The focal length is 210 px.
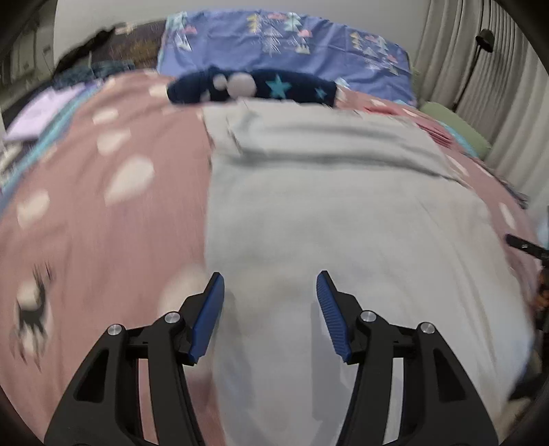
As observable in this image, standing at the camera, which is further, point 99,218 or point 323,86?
point 323,86

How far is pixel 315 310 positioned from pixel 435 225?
179 mm

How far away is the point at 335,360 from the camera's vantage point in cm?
10.5

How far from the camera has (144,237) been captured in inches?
5.80

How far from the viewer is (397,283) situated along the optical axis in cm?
14.3

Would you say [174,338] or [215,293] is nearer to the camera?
[174,338]

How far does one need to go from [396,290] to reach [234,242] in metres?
0.129

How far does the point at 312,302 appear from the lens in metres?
0.129

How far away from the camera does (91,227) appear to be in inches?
5.92

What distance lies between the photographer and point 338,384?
0.094 metres

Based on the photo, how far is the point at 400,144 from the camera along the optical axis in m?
0.319

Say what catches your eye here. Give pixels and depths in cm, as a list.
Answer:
- pink dotted bedspread (103,213): 16.1 cm
- pale grey-green garment (343,213): 18.1 cm
- blue patterned pillow (281,44): 77.7 cm

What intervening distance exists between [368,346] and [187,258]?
12.3cm

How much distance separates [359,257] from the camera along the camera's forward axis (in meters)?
0.154

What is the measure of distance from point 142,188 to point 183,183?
4.6 centimetres

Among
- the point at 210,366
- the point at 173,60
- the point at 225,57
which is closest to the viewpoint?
the point at 210,366

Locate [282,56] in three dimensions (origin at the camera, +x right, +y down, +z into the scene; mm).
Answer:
(51, -817, 806)

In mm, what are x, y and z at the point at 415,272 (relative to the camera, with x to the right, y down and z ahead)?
(124, 43, 150)
